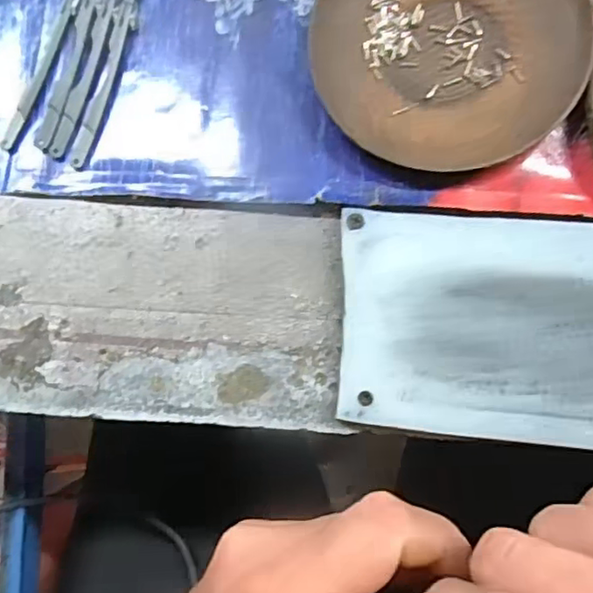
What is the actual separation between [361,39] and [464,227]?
0.096 m

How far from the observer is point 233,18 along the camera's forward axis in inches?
11.55

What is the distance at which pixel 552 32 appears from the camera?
0.908ft

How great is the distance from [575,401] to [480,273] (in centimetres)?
6.5

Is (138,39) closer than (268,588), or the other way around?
(268,588)

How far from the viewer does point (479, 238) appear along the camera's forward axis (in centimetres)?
27.0

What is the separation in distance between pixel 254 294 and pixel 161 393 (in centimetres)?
6.2

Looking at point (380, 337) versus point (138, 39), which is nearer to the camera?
point (380, 337)

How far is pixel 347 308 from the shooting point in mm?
266

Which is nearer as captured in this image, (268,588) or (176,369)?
(268,588)

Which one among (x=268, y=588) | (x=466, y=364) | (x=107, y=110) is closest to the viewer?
(x=268, y=588)

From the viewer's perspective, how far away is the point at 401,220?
27.2 centimetres

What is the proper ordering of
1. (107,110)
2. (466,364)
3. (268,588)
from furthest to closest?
1. (107,110)
2. (466,364)
3. (268,588)

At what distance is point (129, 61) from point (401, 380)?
0.637 ft

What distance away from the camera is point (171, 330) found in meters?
0.274

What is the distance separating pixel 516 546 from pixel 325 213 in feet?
0.537

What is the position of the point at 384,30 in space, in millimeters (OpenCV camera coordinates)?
(38, -118, 285)

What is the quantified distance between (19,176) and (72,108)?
0.041 metres

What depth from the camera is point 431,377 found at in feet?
0.856

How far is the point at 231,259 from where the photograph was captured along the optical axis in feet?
0.912

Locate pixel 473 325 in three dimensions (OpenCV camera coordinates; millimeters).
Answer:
(74, 13, 264)

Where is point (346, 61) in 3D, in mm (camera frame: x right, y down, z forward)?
(21, -103, 280)

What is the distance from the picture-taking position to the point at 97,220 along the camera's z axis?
282 mm
